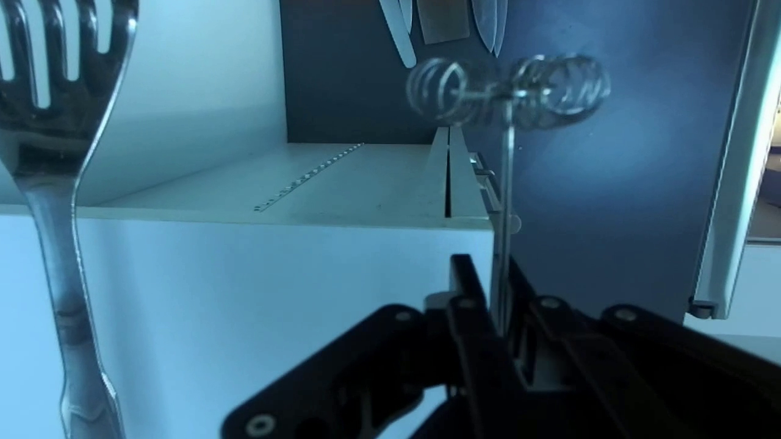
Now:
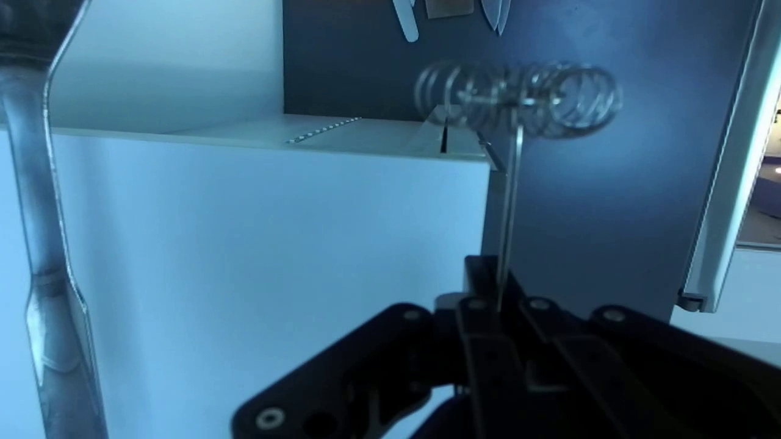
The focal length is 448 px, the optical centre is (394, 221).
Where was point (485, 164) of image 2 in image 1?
[490, 231]
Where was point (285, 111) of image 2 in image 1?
[289, 140]
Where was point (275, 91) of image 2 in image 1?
[278, 122]
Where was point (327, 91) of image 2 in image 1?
[329, 119]
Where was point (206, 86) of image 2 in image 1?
[212, 128]
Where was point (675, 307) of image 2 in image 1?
[686, 314]
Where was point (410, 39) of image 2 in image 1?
[408, 65]
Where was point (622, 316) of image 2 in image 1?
on the gripper
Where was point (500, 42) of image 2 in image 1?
[496, 62]
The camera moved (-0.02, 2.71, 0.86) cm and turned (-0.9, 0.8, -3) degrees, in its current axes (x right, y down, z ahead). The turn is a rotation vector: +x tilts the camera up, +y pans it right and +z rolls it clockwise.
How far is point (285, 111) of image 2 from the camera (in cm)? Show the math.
In image 1: (289, 140)
Lens distortion: small
Corrected for the turn = (289, 140) rotated by (0.9, -0.8, 3) degrees = (287, 127)
Disparity in y = 127 - 111 = 16 px
Pixels from centre = 127 - 221 = -94 px
Depth = (focal length × move down - pixels from centre × move ahead) / disparity = (448 × 2.71 - (-94) × 0.86) / 16 = (1214.08 - (-80.84)) / 16 = 1294.92 / 16 = 80.9 cm
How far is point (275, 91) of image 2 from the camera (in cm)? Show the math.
In image 1: (278, 122)
Lens distortion: small
Corrected for the turn = (278, 122) rotated by (0.9, -0.8, 3) degrees = (276, 108)
Disparity in y = 108 - 91 = 17 px
Pixels from centre = 108 - 221 = -113 px
Depth = (focal length × move down - pixels from centre × move ahead) / disparity = (448 × 2.71 - (-113) × 0.86) / 17 = (1214.08 - (-97.18)) / 17 = 1311.26 / 17 = 77.1 cm
